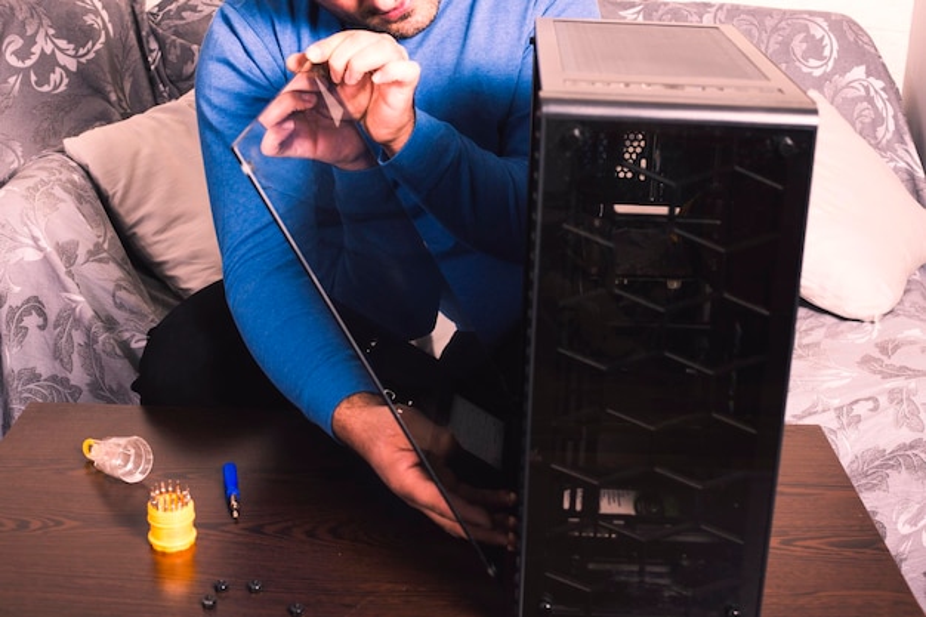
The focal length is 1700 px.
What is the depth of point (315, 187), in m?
1.573
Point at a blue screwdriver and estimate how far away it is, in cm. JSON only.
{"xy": [231, 489], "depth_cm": 178.4}
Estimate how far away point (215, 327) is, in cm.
240.5
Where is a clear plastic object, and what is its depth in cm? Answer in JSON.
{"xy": [120, 456], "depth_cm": 181.7}
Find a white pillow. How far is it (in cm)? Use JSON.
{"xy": [157, 190], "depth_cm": 286.2}
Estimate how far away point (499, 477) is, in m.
1.601
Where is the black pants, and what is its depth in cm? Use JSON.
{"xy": [235, 376], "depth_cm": 235.9}
